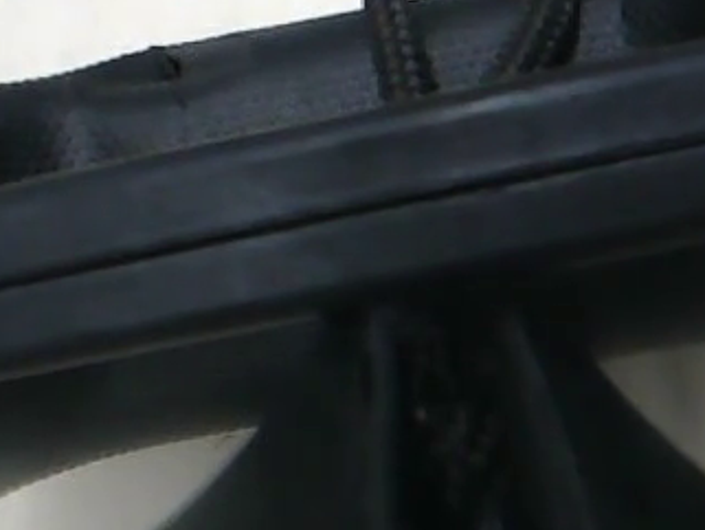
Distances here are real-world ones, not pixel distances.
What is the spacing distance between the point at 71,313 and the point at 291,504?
0.037 meters

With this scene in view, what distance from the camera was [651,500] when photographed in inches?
3.02

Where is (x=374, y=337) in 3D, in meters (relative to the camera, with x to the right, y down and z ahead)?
(0.002, 0.007, 0.108)

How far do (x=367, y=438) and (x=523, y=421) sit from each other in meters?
0.014

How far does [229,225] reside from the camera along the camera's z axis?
0.326 feet

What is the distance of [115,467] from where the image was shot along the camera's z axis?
1.102 feet

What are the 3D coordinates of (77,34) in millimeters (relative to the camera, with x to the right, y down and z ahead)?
(-95, -80, 377)

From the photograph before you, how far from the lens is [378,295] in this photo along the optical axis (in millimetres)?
99

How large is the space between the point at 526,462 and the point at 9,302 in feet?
0.170

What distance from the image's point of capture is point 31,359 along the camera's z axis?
10.9cm

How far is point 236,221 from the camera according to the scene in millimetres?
99

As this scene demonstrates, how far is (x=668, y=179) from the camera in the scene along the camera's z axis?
0.095 meters

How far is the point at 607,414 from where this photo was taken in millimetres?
90

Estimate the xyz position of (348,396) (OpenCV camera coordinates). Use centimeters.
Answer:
(0.0, 1.1, 9.6)

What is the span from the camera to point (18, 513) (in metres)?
0.341
